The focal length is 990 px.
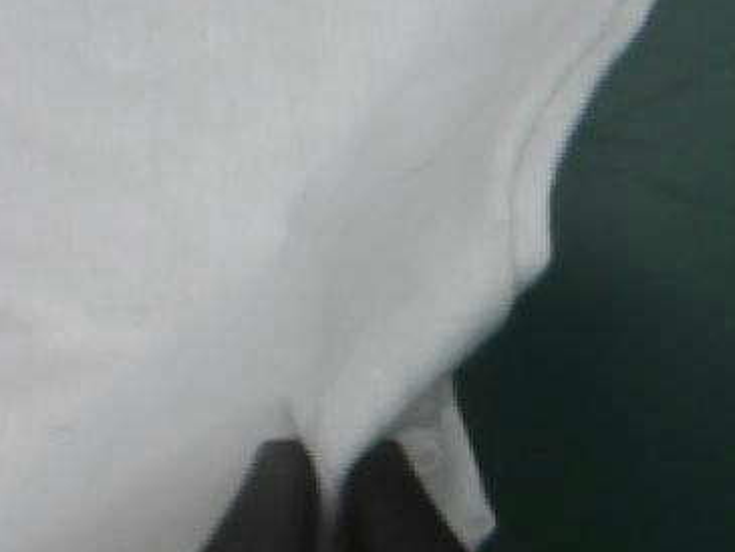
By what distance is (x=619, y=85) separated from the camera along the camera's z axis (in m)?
0.21

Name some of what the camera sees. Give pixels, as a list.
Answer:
- T-shirt (97, 119)

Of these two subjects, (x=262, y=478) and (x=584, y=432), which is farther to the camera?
(x=584, y=432)

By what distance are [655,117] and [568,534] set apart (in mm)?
94

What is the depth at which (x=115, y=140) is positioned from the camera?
0.742 feet

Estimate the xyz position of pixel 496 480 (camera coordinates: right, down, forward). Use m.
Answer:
(0.029, 0.046, 0.226)

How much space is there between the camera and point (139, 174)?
22.5cm

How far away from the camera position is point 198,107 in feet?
0.73

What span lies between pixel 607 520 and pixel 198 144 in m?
0.12

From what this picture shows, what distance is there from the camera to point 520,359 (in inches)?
8.76

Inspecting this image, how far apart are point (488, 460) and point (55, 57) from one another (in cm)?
13.4

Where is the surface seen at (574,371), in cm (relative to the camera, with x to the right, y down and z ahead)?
(4.6, 2.1, 22.2)

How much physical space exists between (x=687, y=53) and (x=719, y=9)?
11 millimetres

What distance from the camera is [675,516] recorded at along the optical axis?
225 mm

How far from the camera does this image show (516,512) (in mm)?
227

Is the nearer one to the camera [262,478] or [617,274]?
[262,478]

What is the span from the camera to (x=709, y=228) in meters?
0.22
